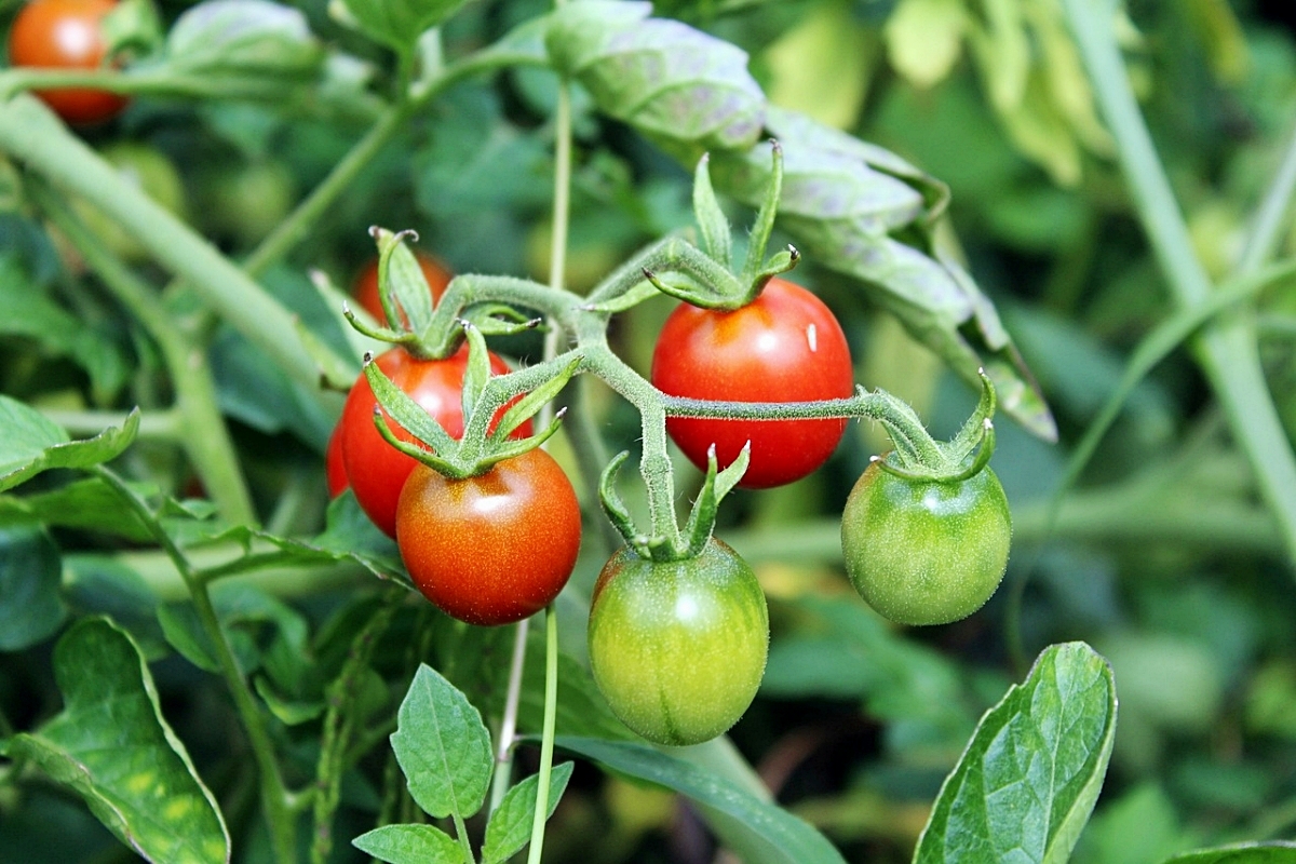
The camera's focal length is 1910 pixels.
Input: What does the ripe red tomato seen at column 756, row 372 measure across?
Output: 2.8 centimeters.
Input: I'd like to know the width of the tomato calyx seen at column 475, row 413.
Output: 2.7 centimeters.
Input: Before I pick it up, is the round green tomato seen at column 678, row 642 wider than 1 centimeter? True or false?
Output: True.
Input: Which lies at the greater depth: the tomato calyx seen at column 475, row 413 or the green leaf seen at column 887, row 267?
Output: The green leaf.
